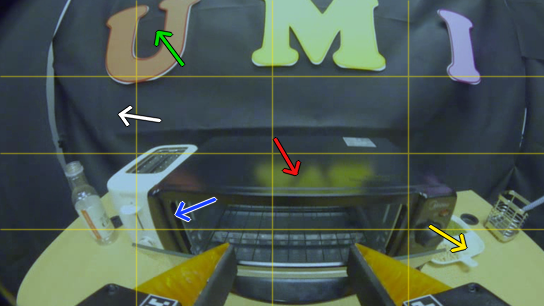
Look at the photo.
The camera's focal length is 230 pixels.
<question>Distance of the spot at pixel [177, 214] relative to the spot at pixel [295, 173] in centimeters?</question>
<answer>14.2 cm.</answer>
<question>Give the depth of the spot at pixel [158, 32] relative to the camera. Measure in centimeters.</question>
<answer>48.7 cm.</answer>
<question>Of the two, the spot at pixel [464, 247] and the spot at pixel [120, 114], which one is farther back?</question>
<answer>The spot at pixel [120, 114].</answer>
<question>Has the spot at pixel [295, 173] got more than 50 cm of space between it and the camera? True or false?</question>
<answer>False.</answer>
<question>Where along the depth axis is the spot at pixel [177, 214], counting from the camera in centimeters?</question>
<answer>22.8 cm.</answer>
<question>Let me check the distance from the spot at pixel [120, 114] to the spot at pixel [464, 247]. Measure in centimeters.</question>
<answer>92.1 cm.</answer>
